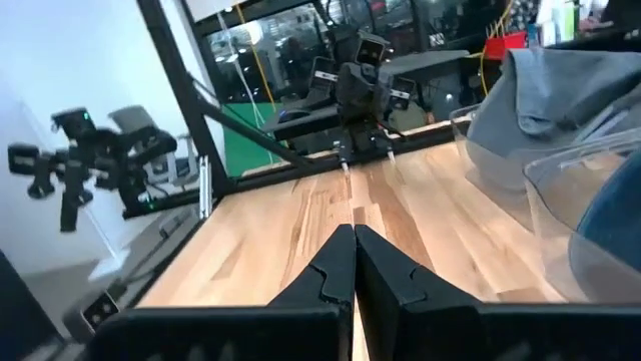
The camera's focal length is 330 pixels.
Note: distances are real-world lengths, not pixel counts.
the point at [486, 241]–the point at [516, 266] distance: 5.4 centimetres
depth reading for the point at [455, 187]: 53.9 centimetres
nearer item, the point at [516, 266] vs the point at [11, 225]: The point at [516, 266]
the point at [68, 87] camera distance: 241.7 centimetres
the point at [268, 21] camera distance: 362.6 centimetres
range to the point at [520, 176]: 39.1 centimetres
